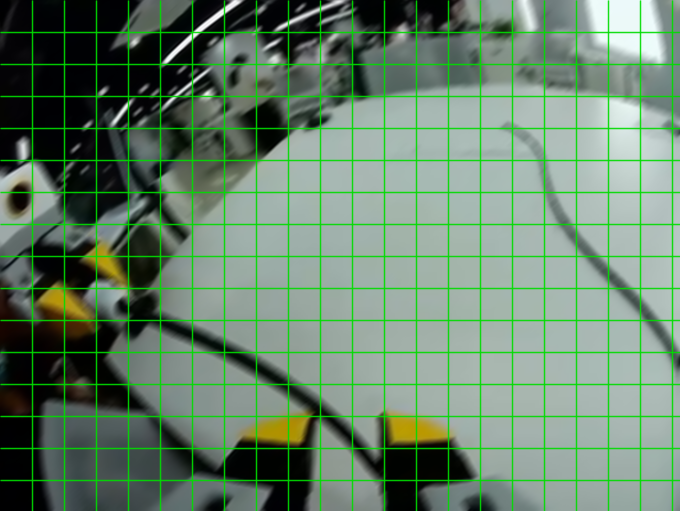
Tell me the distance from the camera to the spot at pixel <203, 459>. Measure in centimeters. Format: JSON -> {"result_cm": 22.1}
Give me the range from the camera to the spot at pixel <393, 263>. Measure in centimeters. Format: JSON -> {"result_cm": 33.7}
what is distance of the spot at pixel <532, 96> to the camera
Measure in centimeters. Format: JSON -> {"result_cm": 64.4}
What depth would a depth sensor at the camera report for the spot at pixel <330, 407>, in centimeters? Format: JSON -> {"result_cm": 23.1}
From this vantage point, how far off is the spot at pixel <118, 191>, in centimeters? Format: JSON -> {"result_cm": 53.3}
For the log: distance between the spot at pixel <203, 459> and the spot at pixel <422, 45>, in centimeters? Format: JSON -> {"result_cm": 129.6}
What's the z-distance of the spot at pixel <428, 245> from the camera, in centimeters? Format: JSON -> {"result_cm": 33.9}
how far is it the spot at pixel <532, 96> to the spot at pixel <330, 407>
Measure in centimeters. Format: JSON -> {"result_cm": 100.0}
